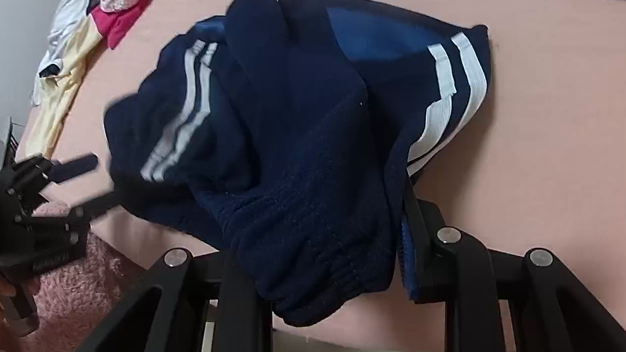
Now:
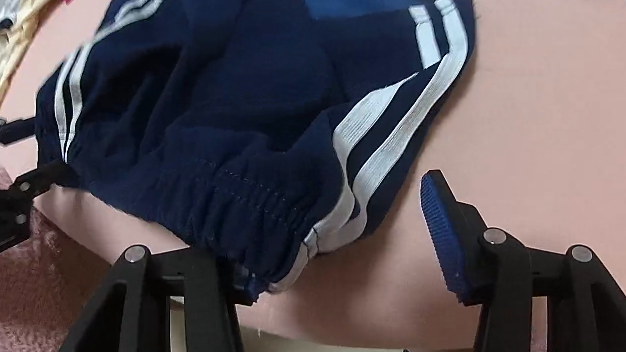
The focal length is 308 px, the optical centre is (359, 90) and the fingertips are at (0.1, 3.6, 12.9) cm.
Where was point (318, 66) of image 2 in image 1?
[361, 107]
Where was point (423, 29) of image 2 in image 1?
[442, 66]
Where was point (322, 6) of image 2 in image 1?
[355, 47]
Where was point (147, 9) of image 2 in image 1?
[203, 59]
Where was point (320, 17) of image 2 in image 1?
[355, 58]
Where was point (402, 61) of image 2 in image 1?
[424, 101]
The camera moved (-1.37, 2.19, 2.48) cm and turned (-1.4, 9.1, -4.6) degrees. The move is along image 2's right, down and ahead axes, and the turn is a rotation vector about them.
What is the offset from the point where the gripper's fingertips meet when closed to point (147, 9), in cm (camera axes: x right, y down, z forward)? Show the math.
Match in image 1: (203, 59)
Lens distortion: too large to triangulate
Depth ~ 20.9 cm
Right of the camera ~ -18.0 cm
Down from the camera ~ -6.9 cm
Offset = (right, down, depth) - fingertips = (-18.0, -6.9, 20.9) - (0.1, 3.6, 12.9) = (-18.1, -10.5, 8.0) cm
Between the fingers? no
